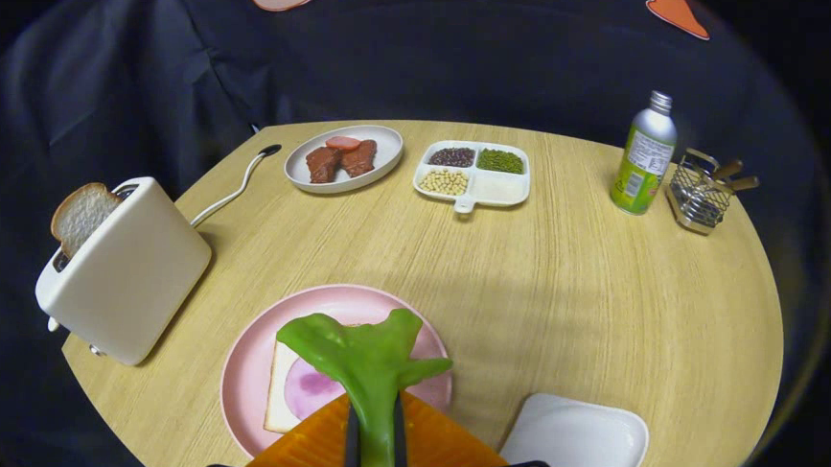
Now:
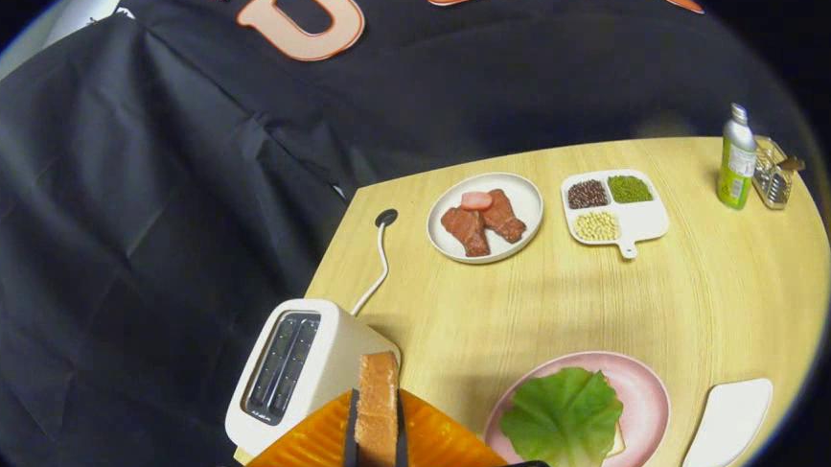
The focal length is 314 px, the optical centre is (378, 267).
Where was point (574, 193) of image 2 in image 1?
[440, 154]
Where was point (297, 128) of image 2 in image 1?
[240, 67]
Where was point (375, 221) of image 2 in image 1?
[259, 151]
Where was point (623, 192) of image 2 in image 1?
[491, 162]
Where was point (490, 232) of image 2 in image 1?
[342, 171]
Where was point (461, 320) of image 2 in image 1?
[273, 240]
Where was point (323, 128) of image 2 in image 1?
[261, 69]
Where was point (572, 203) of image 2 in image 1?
[432, 161]
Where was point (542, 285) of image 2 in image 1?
[362, 222]
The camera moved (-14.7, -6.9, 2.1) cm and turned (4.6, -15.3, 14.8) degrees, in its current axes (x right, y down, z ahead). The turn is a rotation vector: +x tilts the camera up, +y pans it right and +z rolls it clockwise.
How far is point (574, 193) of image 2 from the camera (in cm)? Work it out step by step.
Same point in image 1: (440, 154)
Lens distortion: too large to triangulate
Estimated depth ~ 42.3 cm
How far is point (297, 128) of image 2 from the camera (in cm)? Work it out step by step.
Same point in image 1: (240, 67)
Lens distortion: too large to triangulate
Estimated depth ~ 89.8 cm
